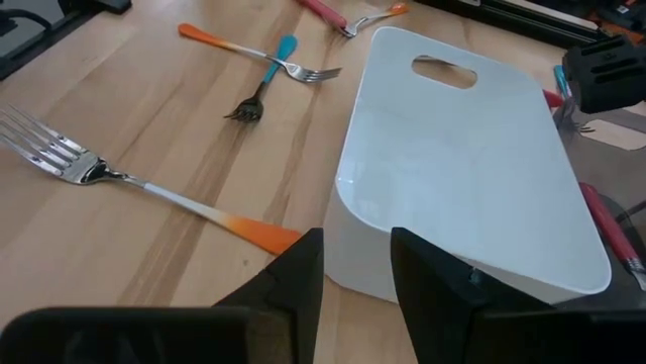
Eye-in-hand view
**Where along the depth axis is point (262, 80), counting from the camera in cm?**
30.6 cm

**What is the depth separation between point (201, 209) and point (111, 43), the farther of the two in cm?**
8.6 cm

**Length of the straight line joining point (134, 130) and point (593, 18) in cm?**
322.1 cm

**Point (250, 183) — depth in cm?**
23.6 cm

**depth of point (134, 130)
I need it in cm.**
24.2 cm

